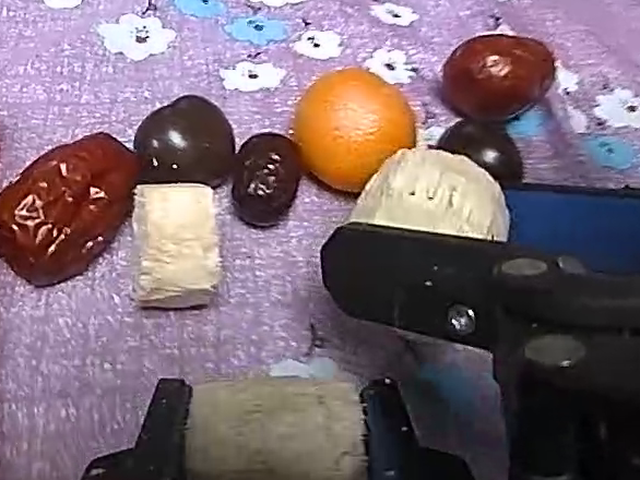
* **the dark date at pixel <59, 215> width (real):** 2.8 centimeters
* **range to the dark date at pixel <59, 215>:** 15.4 centimeters
